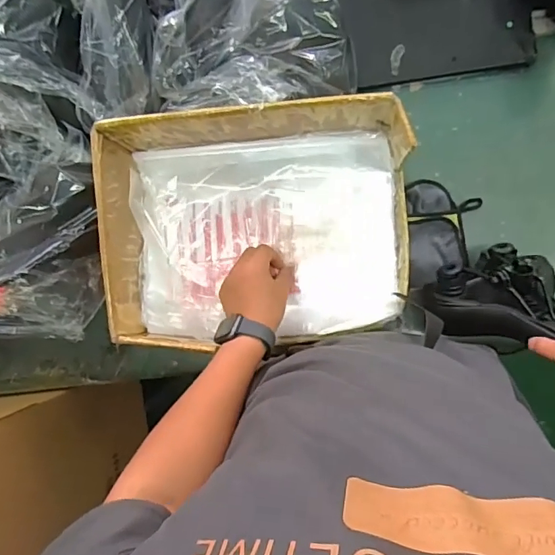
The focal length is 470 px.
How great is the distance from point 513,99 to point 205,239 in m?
0.545

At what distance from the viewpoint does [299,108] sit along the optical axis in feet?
1.928

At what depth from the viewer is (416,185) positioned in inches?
30.01

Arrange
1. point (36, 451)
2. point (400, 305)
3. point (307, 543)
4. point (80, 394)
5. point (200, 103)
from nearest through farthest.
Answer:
point (307, 543) < point (200, 103) < point (400, 305) < point (36, 451) < point (80, 394)

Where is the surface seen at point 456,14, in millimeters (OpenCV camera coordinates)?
(292, -428, 762)

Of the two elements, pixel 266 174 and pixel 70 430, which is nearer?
pixel 266 174

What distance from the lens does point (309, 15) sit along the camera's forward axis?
58.2cm

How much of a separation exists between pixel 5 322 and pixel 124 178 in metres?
0.282

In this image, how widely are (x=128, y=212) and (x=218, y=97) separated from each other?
216 millimetres

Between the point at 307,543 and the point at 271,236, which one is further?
the point at 271,236

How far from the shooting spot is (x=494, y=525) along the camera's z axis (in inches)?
8.57

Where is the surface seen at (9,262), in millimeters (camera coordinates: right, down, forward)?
(-386, -22, 671)

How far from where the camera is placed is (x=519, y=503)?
23.0cm

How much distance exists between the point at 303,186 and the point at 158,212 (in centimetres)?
23.6

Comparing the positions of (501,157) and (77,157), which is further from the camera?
(501,157)

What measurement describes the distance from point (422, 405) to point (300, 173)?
480 millimetres

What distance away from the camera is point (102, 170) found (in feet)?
2.003

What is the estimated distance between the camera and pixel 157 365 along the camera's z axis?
0.830m

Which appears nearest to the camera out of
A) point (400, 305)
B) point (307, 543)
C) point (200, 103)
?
point (307, 543)

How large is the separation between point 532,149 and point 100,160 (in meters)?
0.668

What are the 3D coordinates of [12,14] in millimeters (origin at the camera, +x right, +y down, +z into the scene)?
(-347, -344, 613)

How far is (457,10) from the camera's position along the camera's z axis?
760 millimetres

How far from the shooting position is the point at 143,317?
696 millimetres
